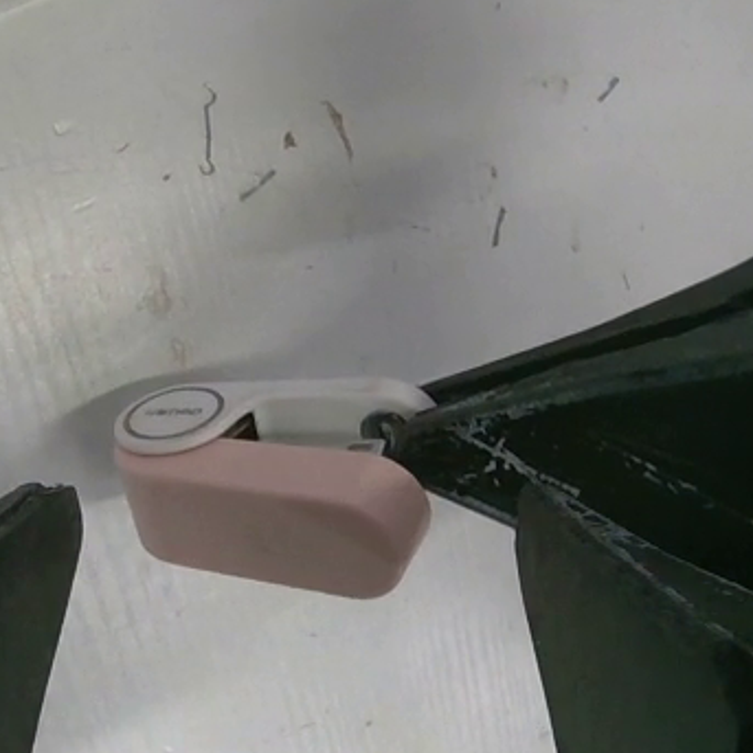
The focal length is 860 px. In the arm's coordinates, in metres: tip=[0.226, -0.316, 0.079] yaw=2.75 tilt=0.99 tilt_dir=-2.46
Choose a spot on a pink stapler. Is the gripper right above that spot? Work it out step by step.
Pink stapler: at (253, 479)
Going straight down, the gripper lands at: (291, 499)
Gap right in the image ≈ -0.002 m
Gap up in the image ≈ 0.002 m
Image right, in the arm's axes = (cos(yaw), sin(yaw)) = (cos(2.75), sin(2.75)) = (-0.924, 0.382)
Image up, in the arm's axes = (-sin(yaw), cos(yaw)) = (-0.382, -0.924)
Move = gap right · image right + gap up · image up = -0.002 · (-0.924, 0.382) + 0.002 · (-0.382, -0.924) = (0.001, -0.003) m
Target = tip + move = (0.226, -0.316) + (0.001, -0.003) = (0.227, -0.319) m
Length of the move = √(0.001² + (-0.003)²) = 0.003 m
Lined up (within 0.02 m)? 0.003 < 0.02, so yes
